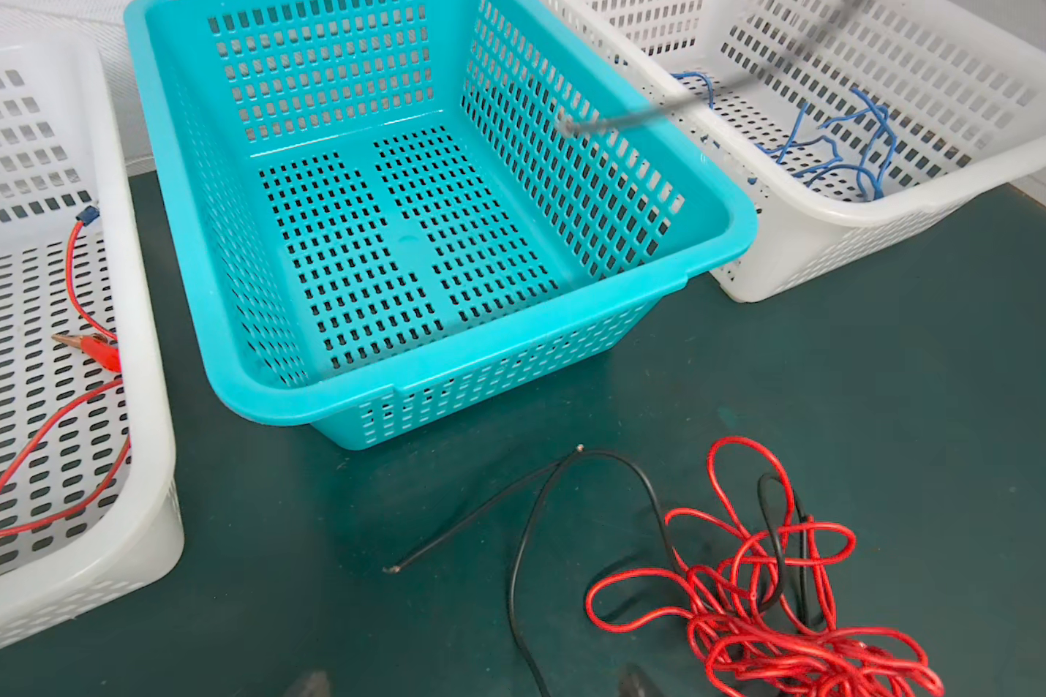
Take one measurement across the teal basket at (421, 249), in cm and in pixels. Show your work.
True span ≈ 25.9 cm
Opposite edges: (174, 240), (670, 123)
Span in pixels = √((670 − 174)² + (240 − 123)²) = 510 px
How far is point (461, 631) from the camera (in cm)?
24.2
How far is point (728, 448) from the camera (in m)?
0.30
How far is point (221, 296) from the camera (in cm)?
19.8
